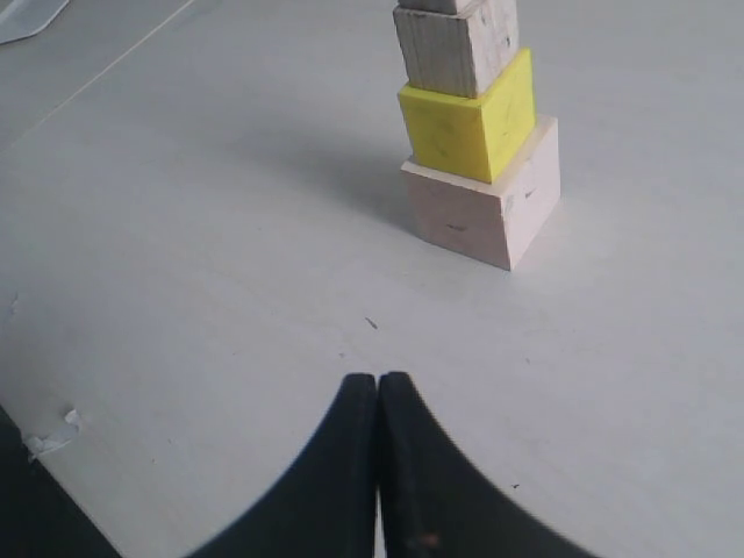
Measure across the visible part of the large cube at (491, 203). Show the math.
Actual span ≈ 11.0 cm
Edge pixels: (419, 228), (560, 181)
Apparent span = √((560 − 419)² + (228 − 181)²) = 149 px
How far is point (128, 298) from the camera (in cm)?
51.7
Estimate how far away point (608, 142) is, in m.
0.469
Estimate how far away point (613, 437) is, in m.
0.327
